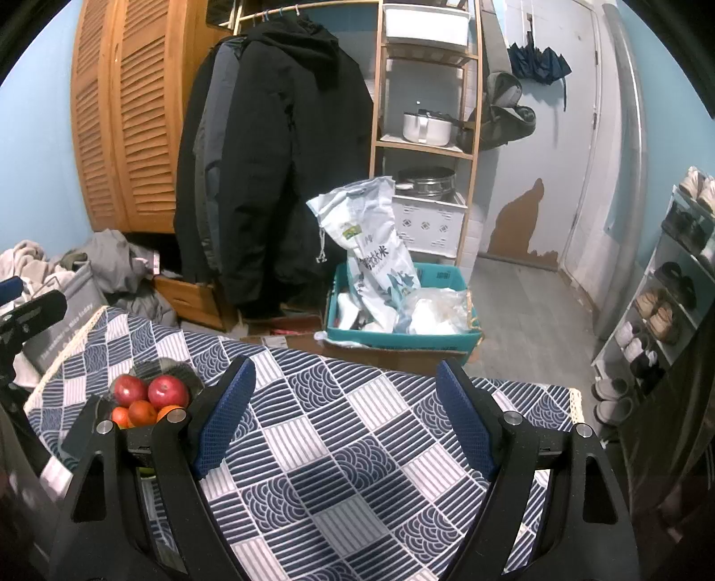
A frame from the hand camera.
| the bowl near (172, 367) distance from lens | 440 millimetres |
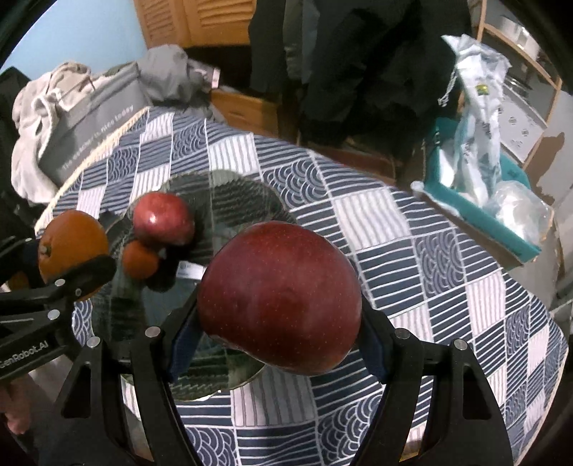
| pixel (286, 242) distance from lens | 91 millimetres |
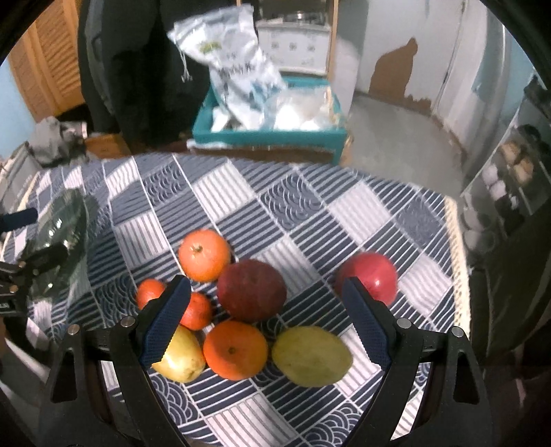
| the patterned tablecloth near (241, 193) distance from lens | 310 millimetres |
